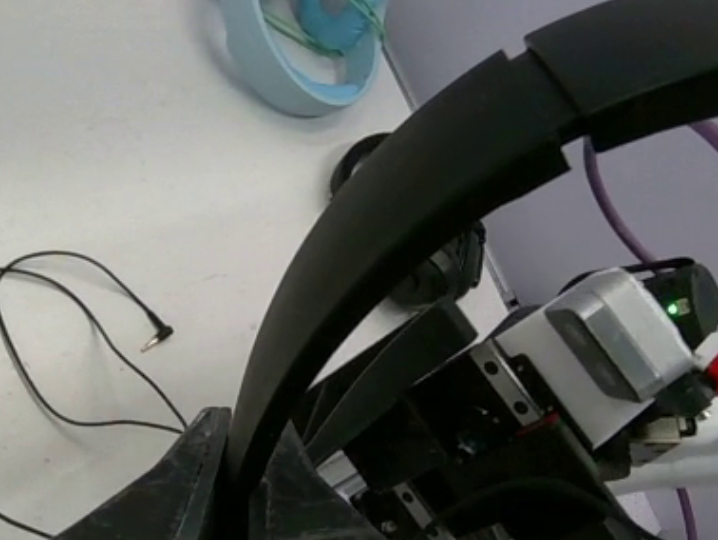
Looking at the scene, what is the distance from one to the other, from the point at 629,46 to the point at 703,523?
86.5 centimetres

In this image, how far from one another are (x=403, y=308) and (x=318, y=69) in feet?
0.858

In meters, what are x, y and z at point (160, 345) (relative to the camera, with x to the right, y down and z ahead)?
(-0.148, 0.056, 0.544)

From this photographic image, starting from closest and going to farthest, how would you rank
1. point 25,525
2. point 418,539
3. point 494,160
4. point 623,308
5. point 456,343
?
point 494,160, point 623,308, point 456,343, point 418,539, point 25,525

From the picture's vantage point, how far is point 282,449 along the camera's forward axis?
0.114 metres

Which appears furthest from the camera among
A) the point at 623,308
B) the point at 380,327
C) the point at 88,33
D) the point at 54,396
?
the point at 380,327

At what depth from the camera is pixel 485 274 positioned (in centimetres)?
83.9

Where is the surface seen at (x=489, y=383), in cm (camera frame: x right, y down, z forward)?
(5.3, 4.7, 31.1)

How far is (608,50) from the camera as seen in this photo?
3.12 inches

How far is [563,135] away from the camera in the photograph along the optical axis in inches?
3.00

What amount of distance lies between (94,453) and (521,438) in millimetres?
305

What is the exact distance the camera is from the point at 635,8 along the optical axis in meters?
0.083

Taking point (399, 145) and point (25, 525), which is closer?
point (399, 145)

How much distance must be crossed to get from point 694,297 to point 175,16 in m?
0.528

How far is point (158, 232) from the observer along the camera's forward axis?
582 millimetres

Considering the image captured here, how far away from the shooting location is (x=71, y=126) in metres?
0.568

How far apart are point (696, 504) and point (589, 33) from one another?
2.807ft

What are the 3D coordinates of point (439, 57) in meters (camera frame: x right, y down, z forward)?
(0.091, -0.243, 0.906)

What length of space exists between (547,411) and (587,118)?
247mm

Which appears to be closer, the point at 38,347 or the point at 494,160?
the point at 494,160

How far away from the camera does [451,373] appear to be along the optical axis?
0.321 meters

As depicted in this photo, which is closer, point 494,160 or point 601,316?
point 494,160

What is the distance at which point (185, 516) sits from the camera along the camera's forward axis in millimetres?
86
